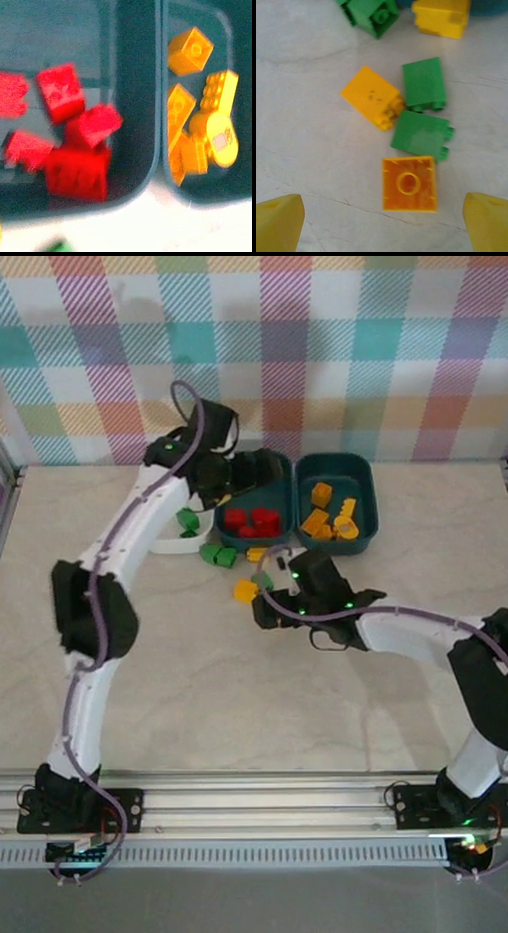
Which of these is closer to the viewer: the red bricks at (68, 135) or the yellow-orange bricks at (201, 119)?
Options: the red bricks | the yellow-orange bricks
the red bricks
Which of these is closer to the viewer: pixel (248, 17) or pixel (157, 93)?
Options: pixel (157, 93) | pixel (248, 17)
pixel (157, 93)
Which of these is closer to the viewer: pixel (203, 3) or pixel (84, 53)?
Options: pixel (203, 3) | pixel (84, 53)
pixel (84, 53)
Which of these is closer to the viewer: pixel (246, 106) or pixel (166, 30)?
Options: pixel (246, 106) | pixel (166, 30)
pixel (166, 30)
Is pixel (188, 247) nearer than 500 mm to the camera or not?
Options: No | Yes
Yes
Based on this photo, what's the distance between the red bricks at (68, 135) and the yellow-orange bricks at (201, 119)?
Options: 152 mm | 297 mm
152 mm
